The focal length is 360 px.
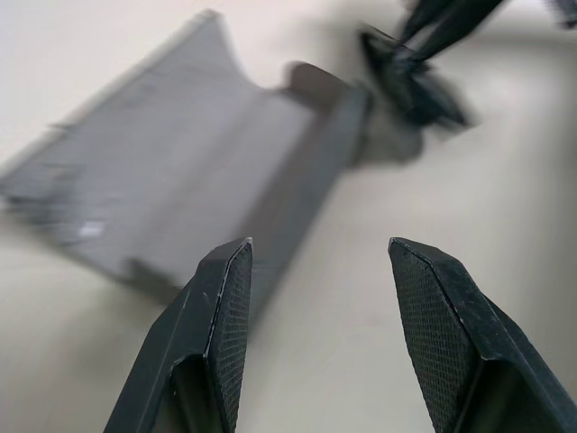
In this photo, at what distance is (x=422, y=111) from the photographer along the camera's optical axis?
212 mm

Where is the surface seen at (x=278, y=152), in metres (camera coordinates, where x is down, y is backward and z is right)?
(-0.040, -0.212, -0.006)

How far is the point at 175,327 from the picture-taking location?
64mm

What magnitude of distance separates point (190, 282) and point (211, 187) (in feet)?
0.410

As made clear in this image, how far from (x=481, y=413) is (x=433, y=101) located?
0.187 m

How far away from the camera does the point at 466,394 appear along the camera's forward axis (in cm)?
6.2

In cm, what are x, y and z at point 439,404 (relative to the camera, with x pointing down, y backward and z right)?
(3.8, -7.1, 3.0)

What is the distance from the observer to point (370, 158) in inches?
8.89

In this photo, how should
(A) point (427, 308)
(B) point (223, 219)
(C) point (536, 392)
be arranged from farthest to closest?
(B) point (223, 219) > (A) point (427, 308) > (C) point (536, 392)

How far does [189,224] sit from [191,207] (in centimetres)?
1.1

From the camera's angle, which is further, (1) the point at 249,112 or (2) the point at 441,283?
(1) the point at 249,112

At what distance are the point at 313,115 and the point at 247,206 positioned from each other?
0.266 feet

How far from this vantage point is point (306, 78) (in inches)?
8.72

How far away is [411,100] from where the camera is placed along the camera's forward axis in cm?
21.0

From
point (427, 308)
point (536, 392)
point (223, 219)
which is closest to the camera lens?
point (536, 392)

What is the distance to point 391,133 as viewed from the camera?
23.8 cm

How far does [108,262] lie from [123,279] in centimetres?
1.0

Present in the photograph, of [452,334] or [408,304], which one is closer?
[452,334]

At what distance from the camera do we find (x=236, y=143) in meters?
0.213

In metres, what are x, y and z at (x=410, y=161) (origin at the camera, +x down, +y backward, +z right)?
(-0.037, -0.227, 0.078)

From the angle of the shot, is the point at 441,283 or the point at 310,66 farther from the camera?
the point at 310,66

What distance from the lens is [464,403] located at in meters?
0.062

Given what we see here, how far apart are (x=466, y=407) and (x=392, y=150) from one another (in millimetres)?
189
